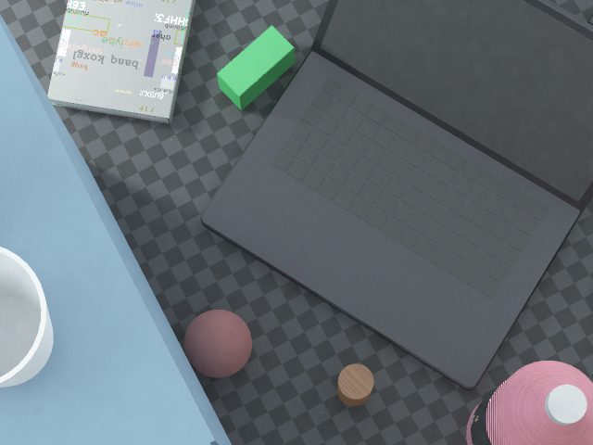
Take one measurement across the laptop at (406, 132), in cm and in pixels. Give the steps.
Actual size ≈ 32.6 cm
Opposite edges: (299, 67), (569, 232)
Size in pixels = √((569 - 299)² + (232 - 67)²) = 316 px
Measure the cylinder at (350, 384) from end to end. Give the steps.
Actual size ≈ 3.4 cm
Opposite edges: (337, 384), (372, 384)
Size in pixels = 372 - 337 = 35 px
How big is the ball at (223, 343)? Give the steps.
Actual size ≈ 6.5 cm
Opposite edges: (184, 343), (251, 343)
Size in pixels = 251 - 184 = 67 px
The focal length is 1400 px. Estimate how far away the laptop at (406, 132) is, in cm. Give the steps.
Distance = focal length × actual size / size in pixels = 1400 × 32.6 / 316 = 144.4 cm
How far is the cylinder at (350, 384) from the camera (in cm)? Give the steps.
Distance = focal length × actual size / size in pixels = 1400 × 3.4 / 35 = 136.0 cm
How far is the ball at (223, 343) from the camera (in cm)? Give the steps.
Distance = focal length × actual size / size in pixels = 1400 × 6.5 / 67 = 135.8 cm
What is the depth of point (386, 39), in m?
1.40
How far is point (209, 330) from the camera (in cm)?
134.2
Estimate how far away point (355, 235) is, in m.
1.42
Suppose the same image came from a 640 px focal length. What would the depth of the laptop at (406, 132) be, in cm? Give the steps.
Distance = focal length × actual size / size in pixels = 640 × 32.6 / 316 = 66.0 cm
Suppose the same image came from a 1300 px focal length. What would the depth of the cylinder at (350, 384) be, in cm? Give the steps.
Distance = focal length × actual size / size in pixels = 1300 × 3.4 / 35 = 126.3 cm
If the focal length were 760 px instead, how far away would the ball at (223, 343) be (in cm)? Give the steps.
Distance = focal length × actual size / size in pixels = 760 × 6.5 / 67 = 73.7 cm
